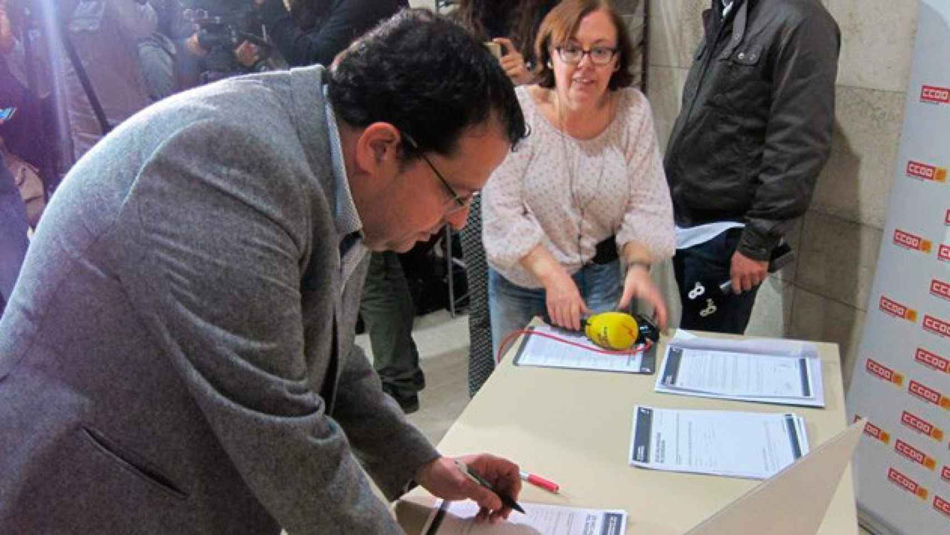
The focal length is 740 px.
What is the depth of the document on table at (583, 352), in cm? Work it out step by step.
Edges: (519, 344), (655, 353)
Physical size across the view ~ 28.0 cm
Apparent size = sqrt((655 - 519)**2 + (353 - 344)**2) = 136 px
Depth = focal length * physical size / apparent size = 740 * 28.0 / 136 = 152.4 cm
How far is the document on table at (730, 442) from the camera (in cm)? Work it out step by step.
Edges: (631, 438), (809, 448)
Physical size across the view ~ 28.9 cm
Apparent size = sqrt((809 - 631)**2 + (448 - 438)**2) = 178 px
Depth = focal length * physical size / apparent size = 740 * 28.9 / 178 = 120.1 cm
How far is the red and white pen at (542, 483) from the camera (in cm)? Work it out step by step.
Edges: (520, 473), (559, 490)
Physical size across the view ~ 6.4 cm
Apparent size = sqrt((559 - 520)**2 + (490 - 473)**2) = 43 px
Depth = focal length * physical size / apparent size = 740 * 6.4 / 43 = 110.1 cm
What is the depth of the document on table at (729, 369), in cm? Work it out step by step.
Edges: (661, 363), (822, 377)
Physical size across the view ~ 31.3 cm
Apparent size = sqrt((822 - 661)**2 + (377 - 363)**2) = 162 px
Depth = focal length * physical size / apparent size = 740 * 31.3 / 162 = 143.0 cm
